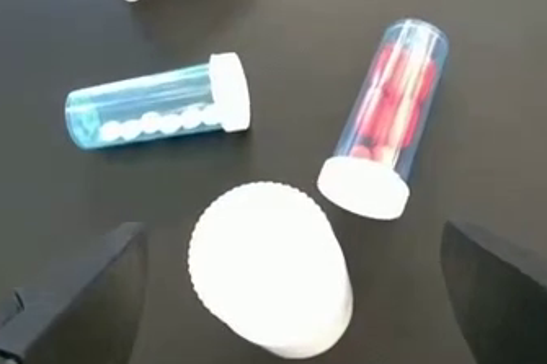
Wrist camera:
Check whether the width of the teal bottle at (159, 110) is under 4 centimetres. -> yes
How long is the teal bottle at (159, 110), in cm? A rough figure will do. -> roughly 7 centimetres
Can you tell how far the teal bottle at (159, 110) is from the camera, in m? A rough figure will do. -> roughly 0.19 metres
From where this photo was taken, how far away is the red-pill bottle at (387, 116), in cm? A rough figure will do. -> roughly 16 centimetres
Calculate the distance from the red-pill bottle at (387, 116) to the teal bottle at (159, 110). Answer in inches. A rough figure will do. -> roughly 3 inches
